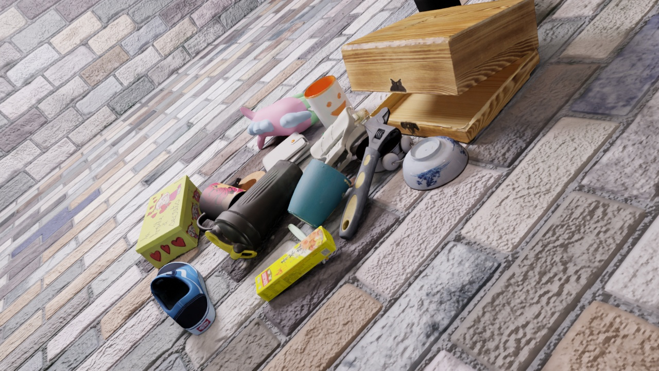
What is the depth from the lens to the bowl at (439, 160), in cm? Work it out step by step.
Edges: (402, 163), (467, 163)
Physical size across the line of sight ≈ 10.8 cm
Apparent size = 467 - 402 = 65 px
Focal length ≈ 470 px
Distance = focal length × physical size / apparent size = 470 × 10.8 / 65 = 78.1 cm
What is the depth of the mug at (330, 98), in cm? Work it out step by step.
Edges: (313, 82), (336, 118)
Physical size across the line of sight ≈ 10.0 cm
Apparent size = √((336 - 313)² + (118 - 82)²) = 43 px
Distance = focal length × physical size / apparent size = 470 × 10.0 / 43 = 109.3 cm
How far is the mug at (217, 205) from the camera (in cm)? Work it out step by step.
Edges: (239, 188), (200, 230)
Physical size across the line of sight ≈ 11.8 cm
Apparent size = √((239 - 200)² + (230 - 188)²) = 57 px
Distance = focal length × physical size / apparent size = 470 × 11.8 / 57 = 97.3 cm
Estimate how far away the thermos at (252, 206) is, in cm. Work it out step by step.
Edges: (210, 241), (302, 170)
Physical size across the line of sight ≈ 22.6 cm
Apparent size = √((302 - 210)² + (241 - 170)²) = 116 px
Distance = focal length × physical size / apparent size = 470 × 22.6 / 116 = 91.6 cm
